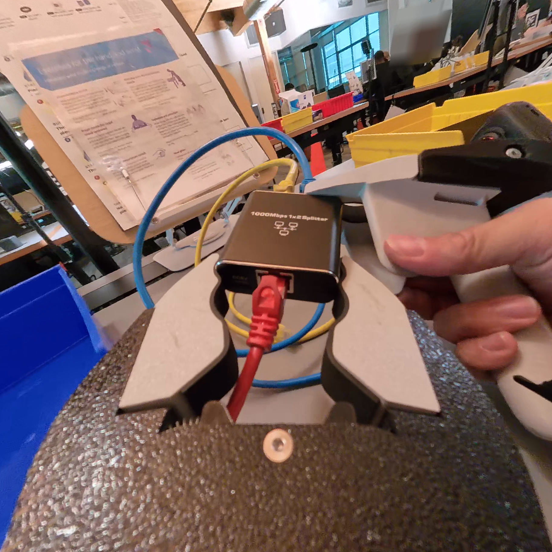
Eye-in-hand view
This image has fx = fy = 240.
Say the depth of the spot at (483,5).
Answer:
Approx. 152.9 inches.
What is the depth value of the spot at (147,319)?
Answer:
Approx. 3.3 inches.
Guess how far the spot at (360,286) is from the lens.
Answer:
Approx. 3.9 inches.
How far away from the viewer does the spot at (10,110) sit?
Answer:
Approx. 187.5 inches.
